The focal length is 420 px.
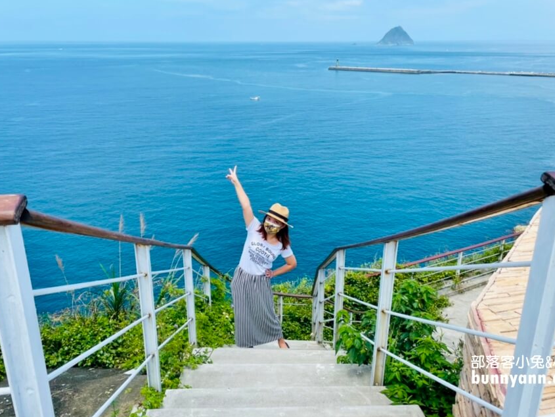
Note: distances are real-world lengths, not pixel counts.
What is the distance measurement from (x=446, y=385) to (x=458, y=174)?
110ft

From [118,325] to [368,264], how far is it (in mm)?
15113

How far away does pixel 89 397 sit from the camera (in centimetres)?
278

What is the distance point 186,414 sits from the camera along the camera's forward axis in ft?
7.51

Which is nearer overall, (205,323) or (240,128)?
(205,323)

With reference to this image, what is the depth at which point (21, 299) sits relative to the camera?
1060 millimetres

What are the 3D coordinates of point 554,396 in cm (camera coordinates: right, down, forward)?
(170, 115, 258)

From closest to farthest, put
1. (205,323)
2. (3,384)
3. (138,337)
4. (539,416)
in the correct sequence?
(539,416) → (3,384) → (138,337) → (205,323)

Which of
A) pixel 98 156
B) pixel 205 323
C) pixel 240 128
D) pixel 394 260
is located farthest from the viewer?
pixel 240 128

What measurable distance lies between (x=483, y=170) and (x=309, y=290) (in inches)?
1057

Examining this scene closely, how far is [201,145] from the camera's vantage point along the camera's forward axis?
3900 cm

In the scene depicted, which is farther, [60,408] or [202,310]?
[202,310]

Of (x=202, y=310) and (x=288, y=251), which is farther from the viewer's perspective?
(x=202, y=310)

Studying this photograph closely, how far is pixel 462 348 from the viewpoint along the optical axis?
11.6ft

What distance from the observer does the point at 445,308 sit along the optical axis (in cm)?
826

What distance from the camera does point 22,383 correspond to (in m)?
1.13

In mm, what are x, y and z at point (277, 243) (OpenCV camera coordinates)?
(-1, 324, 3949)

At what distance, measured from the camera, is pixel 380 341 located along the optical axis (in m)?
2.73

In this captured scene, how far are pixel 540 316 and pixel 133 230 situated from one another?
23807mm

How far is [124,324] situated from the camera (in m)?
4.57

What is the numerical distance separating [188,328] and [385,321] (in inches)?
77.5

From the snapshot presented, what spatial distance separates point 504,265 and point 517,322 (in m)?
2.61

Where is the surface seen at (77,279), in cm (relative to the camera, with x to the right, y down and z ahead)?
(-888, 316, 1843)
